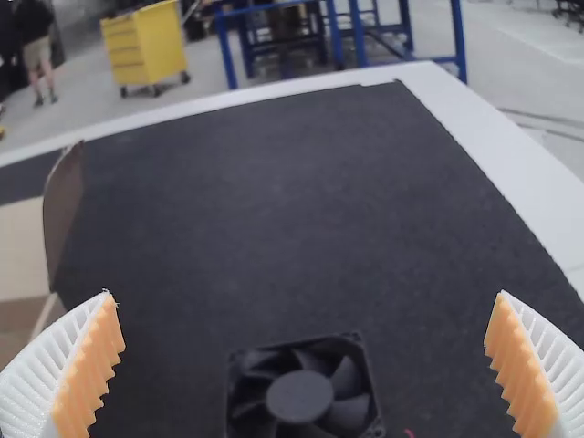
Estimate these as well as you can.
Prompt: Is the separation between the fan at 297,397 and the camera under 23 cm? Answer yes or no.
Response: no

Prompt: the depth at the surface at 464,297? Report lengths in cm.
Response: ~39.1 cm

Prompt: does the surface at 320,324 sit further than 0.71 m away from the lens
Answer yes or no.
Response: no

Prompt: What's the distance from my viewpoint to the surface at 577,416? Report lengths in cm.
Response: ~8.3 cm

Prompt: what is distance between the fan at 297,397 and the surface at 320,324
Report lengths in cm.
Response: ~10.1 cm

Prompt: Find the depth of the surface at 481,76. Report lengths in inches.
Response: ~149.4 in

